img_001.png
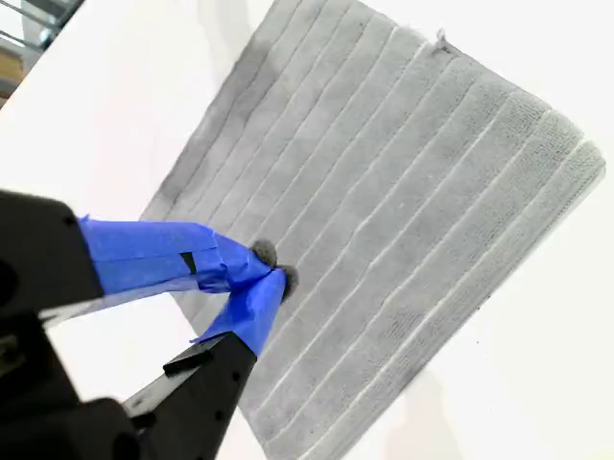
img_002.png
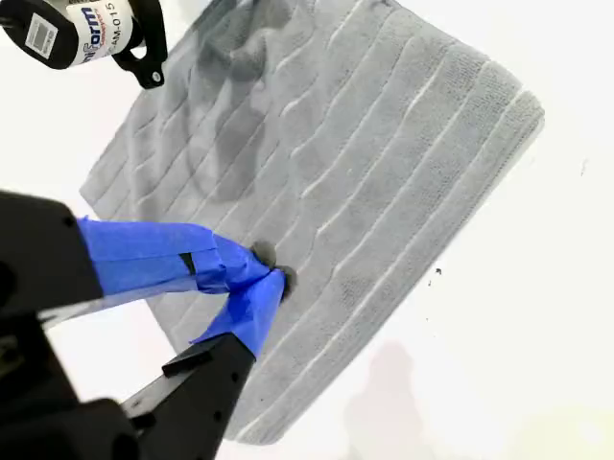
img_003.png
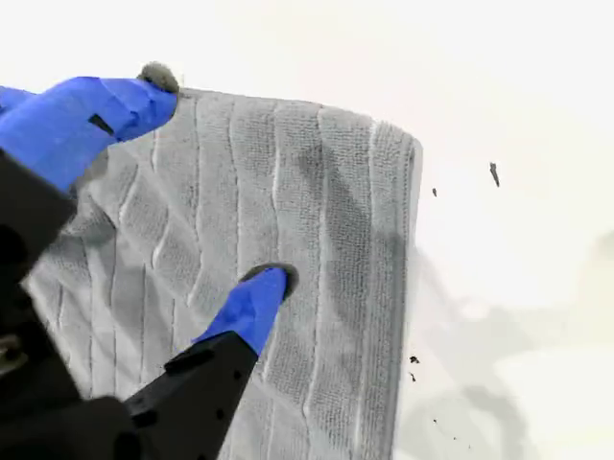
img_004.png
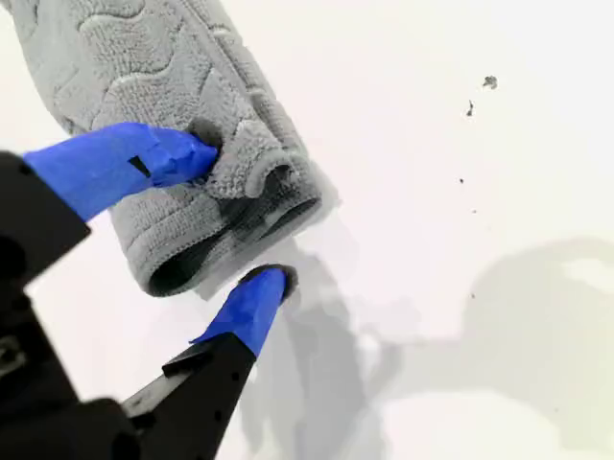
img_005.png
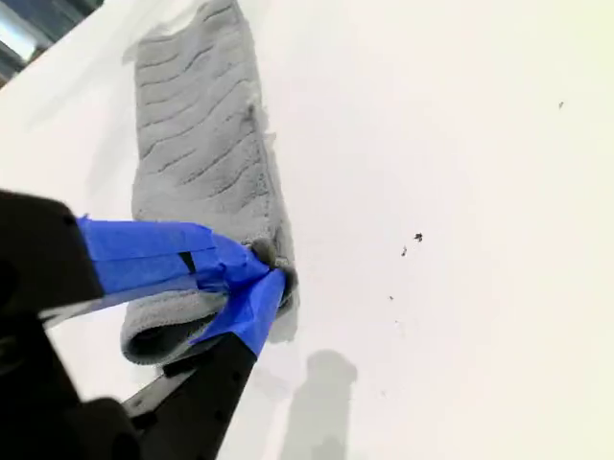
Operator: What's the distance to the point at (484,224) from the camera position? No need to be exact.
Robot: Approximately 0.17 metres
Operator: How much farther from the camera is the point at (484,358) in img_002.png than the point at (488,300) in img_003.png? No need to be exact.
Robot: 0.04 metres
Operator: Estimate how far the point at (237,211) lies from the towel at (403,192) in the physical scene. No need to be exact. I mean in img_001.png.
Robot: Approximately 0.12 metres
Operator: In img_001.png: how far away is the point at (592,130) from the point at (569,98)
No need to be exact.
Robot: Approximately 0.02 metres
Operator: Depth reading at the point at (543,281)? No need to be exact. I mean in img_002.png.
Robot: Approximately 0.21 metres
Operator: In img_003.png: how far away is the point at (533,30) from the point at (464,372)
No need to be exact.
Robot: Approximately 0.13 metres
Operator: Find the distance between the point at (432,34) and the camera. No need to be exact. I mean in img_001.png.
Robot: Approximately 0.25 metres
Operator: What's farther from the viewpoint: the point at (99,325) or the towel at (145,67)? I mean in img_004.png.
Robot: The point at (99,325)
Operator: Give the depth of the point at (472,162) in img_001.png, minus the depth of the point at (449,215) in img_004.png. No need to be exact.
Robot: 0.10 metres
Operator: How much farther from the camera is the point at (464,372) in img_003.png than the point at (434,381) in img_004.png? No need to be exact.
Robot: 0.04 metres
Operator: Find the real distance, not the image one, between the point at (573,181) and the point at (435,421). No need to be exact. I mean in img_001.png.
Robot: Approximately 0.14 metres
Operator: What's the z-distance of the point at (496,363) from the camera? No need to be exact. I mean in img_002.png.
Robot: Approximately 0.21 metres
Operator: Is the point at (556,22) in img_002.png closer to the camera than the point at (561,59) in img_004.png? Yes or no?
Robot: No
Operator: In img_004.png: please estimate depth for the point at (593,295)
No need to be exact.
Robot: Approximately 0.12 metres
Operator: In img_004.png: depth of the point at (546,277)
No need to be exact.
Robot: Approximately 0.13 metres
